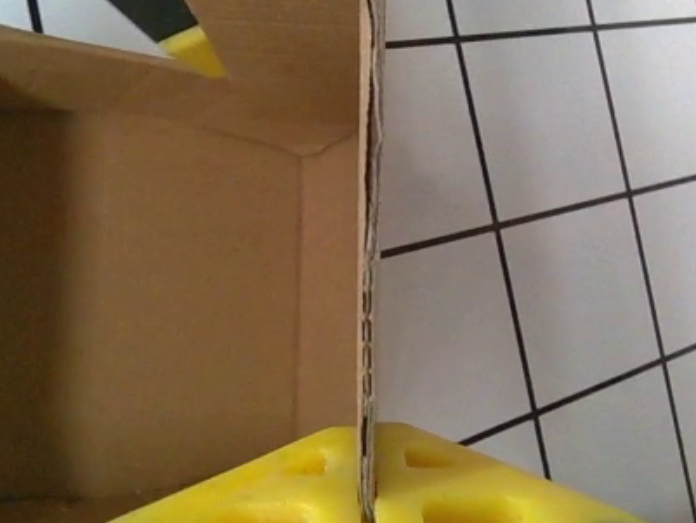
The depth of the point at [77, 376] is 26.9 cm.
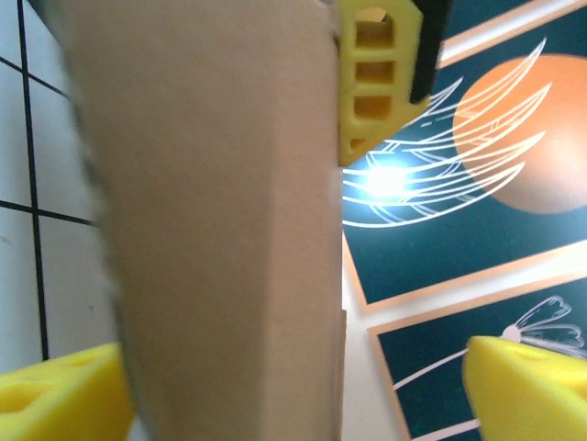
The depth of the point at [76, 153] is 25.4 cm.
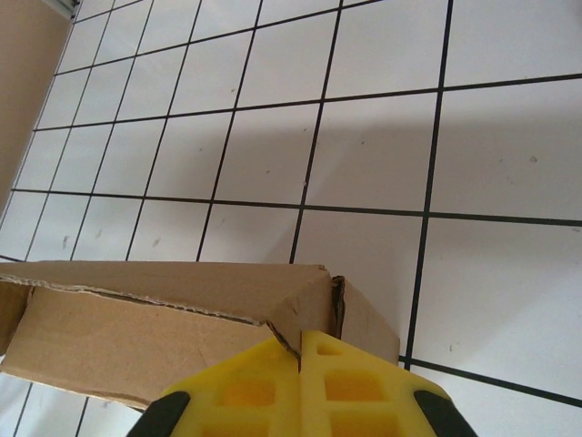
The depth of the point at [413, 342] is 23.6 cm.
